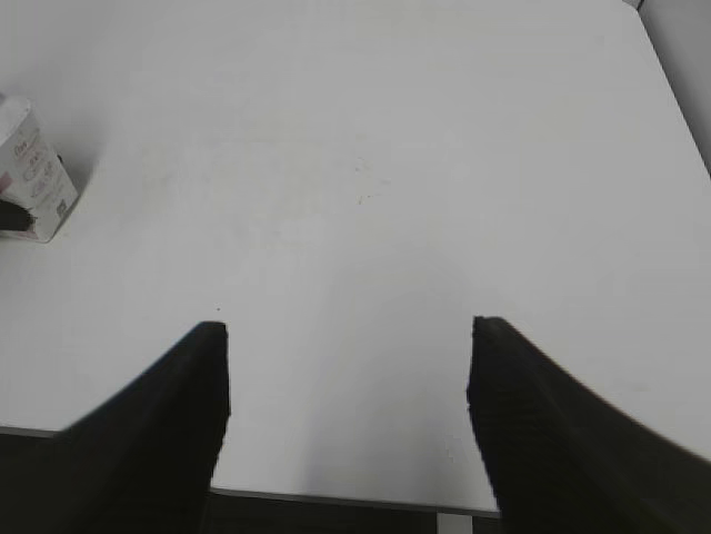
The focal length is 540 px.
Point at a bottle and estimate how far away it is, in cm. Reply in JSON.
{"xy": [30, 172], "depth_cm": 37.4}
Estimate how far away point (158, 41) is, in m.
0.574
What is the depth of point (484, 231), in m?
0.448
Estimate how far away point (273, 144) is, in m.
0.496
